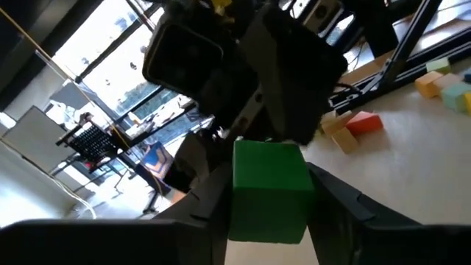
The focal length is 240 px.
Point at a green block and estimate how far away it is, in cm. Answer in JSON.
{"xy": [274, 187], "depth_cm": 8.0}
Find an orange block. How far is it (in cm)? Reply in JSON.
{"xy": [365, 122], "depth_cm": 42.6}
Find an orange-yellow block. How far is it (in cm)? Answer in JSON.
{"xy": [425, 87], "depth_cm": 40.4}
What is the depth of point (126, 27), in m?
2.948
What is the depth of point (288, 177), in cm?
8.5
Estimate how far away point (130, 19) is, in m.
2.898
